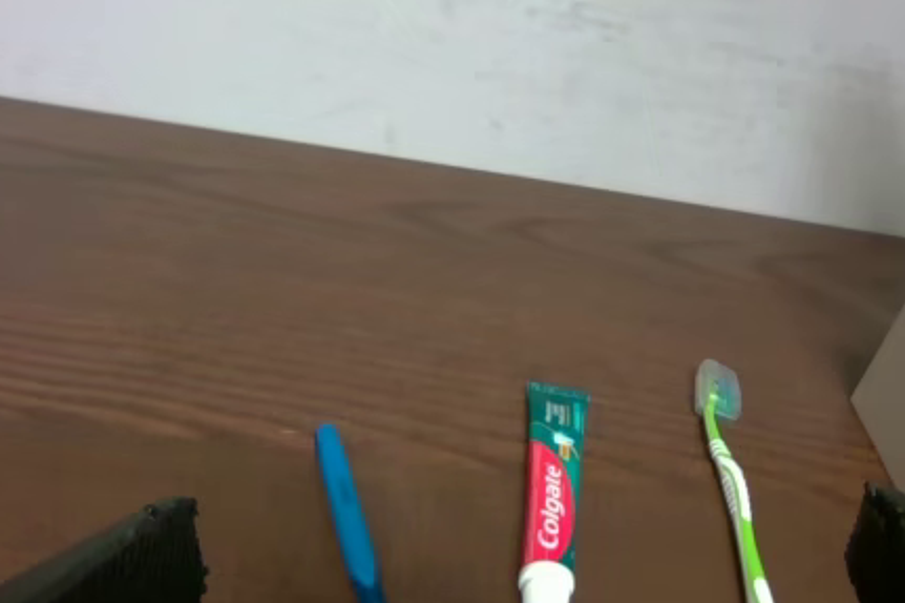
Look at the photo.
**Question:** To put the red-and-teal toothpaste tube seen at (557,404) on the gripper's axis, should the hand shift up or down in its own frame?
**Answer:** down

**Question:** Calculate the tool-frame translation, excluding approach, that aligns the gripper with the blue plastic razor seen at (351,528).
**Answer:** left 63 mm, down 131 mm

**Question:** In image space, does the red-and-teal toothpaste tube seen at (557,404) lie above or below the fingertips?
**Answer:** above

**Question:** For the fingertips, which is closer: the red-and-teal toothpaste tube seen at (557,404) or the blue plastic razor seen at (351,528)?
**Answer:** the blue plastic razor

